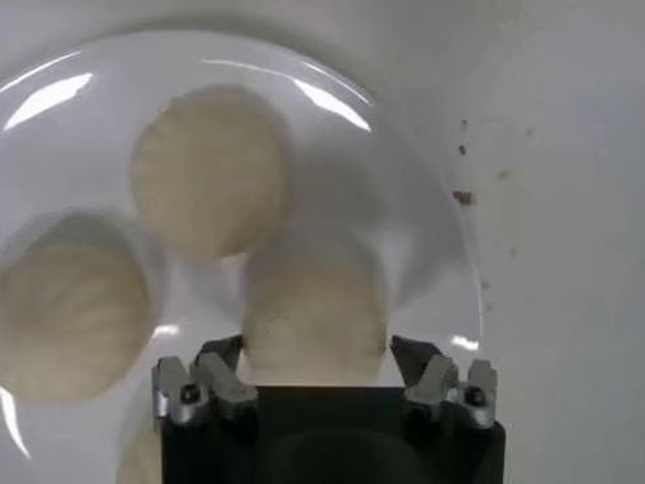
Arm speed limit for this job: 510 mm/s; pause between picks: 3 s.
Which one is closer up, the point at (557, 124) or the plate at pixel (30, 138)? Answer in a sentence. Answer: The point at (557, 124) and the plate at pixel (30, 138) differ in depth, and the closer of them is the plate at pixel (30, 138).
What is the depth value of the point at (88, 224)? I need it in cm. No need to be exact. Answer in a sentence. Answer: The estimated depth of the point at (88, 224) from the camera is 22 centimeters.
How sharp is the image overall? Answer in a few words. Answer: Soft and somewhat blurry
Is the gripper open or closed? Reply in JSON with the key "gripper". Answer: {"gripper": "open"}
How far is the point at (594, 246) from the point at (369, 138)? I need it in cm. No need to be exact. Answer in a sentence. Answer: The straight-line distance between the point at (594, 246) and the point at (369, 138) is 17 centimeters.
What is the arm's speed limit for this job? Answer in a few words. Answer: 510 mm/s
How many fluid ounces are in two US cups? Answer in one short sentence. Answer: Two US cups hold 16 US fluid ounces.
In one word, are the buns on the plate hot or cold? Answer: Unknown
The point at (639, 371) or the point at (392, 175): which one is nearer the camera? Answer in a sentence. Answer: Comparing the point at (639, 371) and the point at (392, 175), the smaller distance from the camera belongs to the point at (392, 175).
